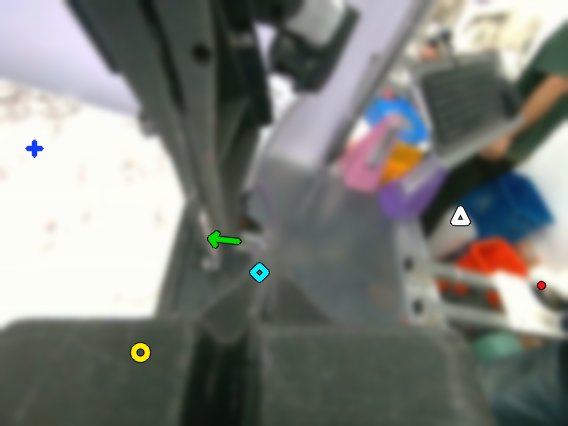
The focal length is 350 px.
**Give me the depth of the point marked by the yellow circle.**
3.2 centimetres

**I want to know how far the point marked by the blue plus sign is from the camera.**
66.6 centimetres

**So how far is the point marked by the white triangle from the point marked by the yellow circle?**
223.6 centimetres

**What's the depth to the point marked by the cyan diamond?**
12.0 centimetres

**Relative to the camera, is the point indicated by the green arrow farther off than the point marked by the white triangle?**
no

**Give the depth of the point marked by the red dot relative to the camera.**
80.3 centimetres

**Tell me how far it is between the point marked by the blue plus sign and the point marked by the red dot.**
113.3 centimetres

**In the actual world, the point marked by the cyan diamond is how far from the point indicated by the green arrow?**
4.0 centimetres

